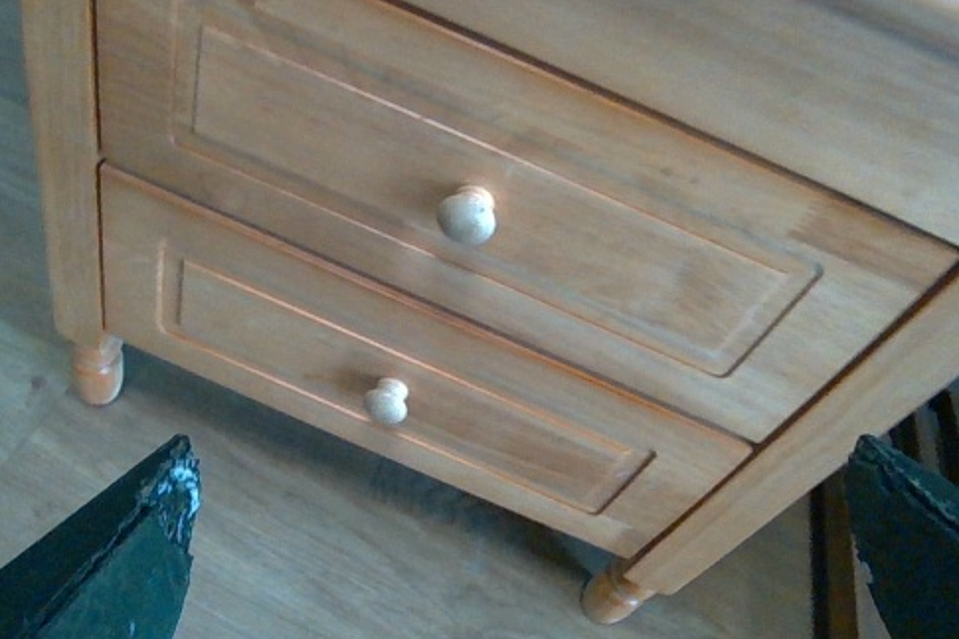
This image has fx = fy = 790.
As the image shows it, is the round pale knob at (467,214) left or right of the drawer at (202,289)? right
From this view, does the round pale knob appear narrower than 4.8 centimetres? yes
